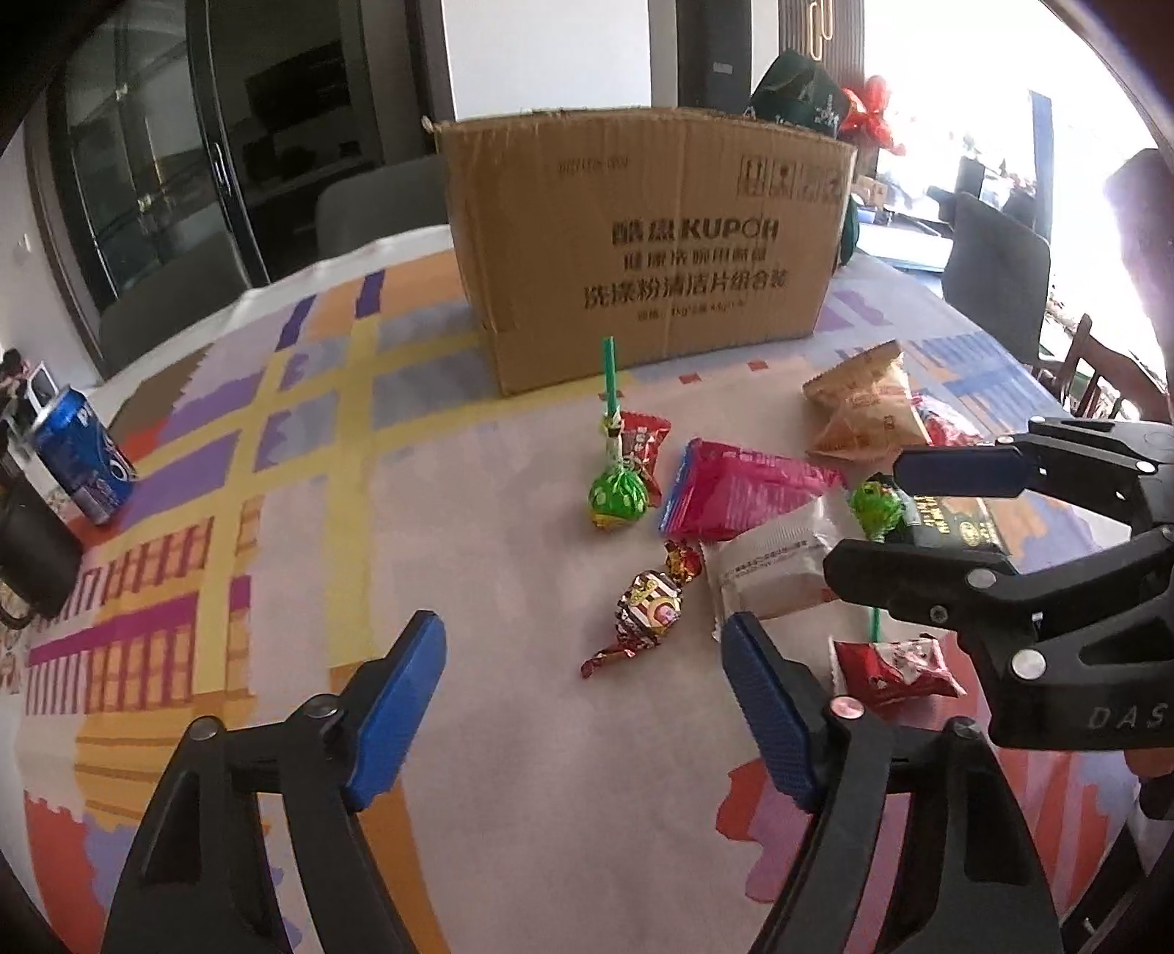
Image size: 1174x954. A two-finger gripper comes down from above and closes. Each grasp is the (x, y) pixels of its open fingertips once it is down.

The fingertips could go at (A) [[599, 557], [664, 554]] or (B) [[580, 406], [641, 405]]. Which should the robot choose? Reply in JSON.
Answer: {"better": "B", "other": "misses"}

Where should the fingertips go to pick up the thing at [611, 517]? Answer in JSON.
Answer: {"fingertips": [[567, 428], [657, 438]]}

